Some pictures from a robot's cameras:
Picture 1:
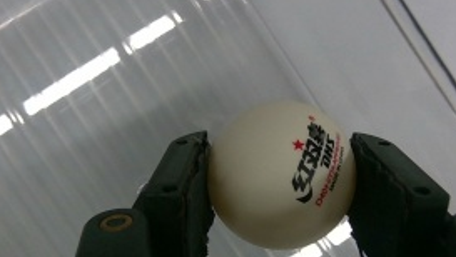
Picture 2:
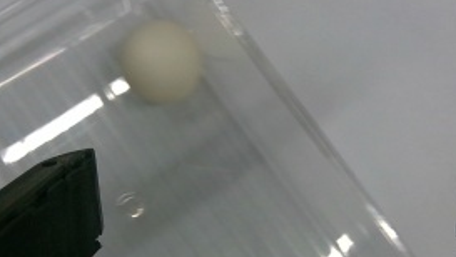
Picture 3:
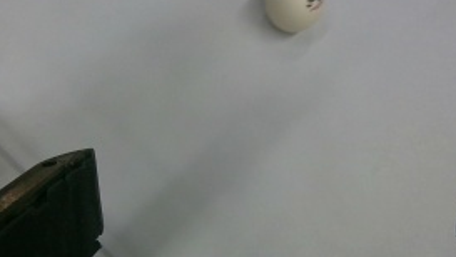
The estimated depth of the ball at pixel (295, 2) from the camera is 0.239 metres.
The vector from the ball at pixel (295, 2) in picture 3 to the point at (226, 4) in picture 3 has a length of 0.057 metres.
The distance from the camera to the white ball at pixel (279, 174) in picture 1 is 0.083 metres.
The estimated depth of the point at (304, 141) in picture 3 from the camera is 0.251 metres.
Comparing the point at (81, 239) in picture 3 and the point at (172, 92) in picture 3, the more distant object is the point at (172, 92) in picture 3.
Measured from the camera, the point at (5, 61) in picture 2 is 0.205 metres away.
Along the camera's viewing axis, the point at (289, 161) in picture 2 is 0.205 metres out.
